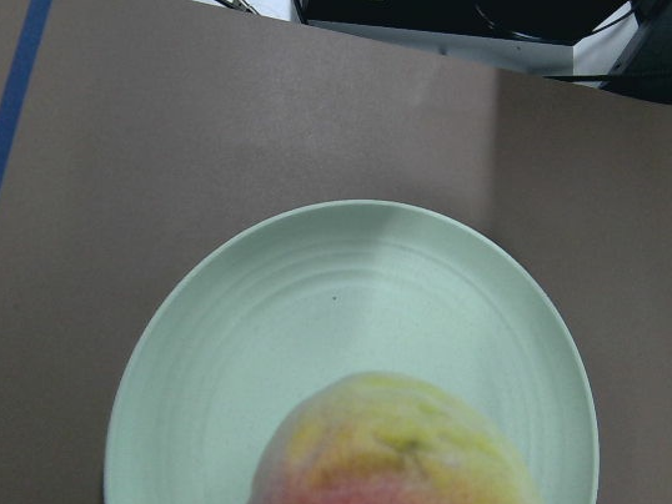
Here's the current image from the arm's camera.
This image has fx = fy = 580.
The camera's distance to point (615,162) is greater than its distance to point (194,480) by eight centimetres.
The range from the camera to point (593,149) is thirty-four centimetres.
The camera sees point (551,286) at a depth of thirty-three centimetres.
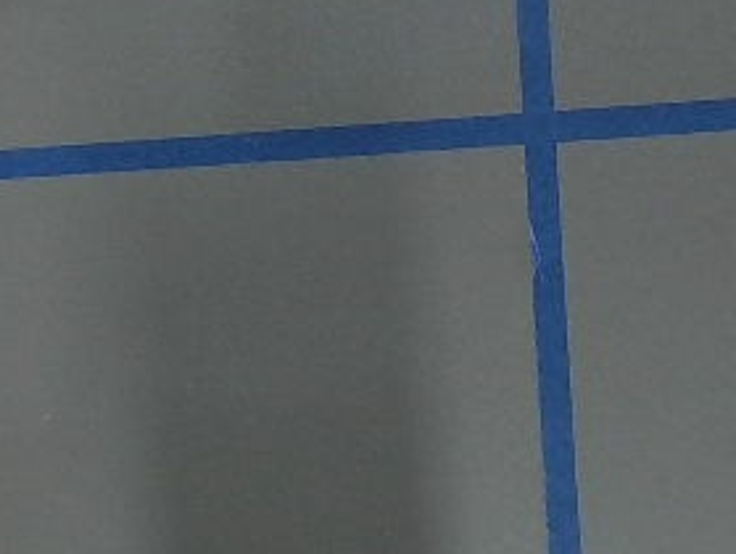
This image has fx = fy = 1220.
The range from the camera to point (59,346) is forty-one centimetres.
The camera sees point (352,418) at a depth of forty centimetres.
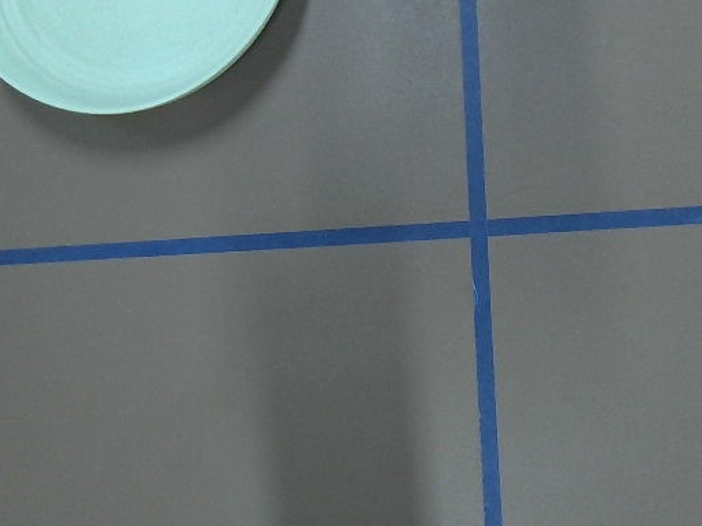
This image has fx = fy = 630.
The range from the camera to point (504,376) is thirty-seven centimetres.
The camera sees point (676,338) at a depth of thirty-six centimetres.
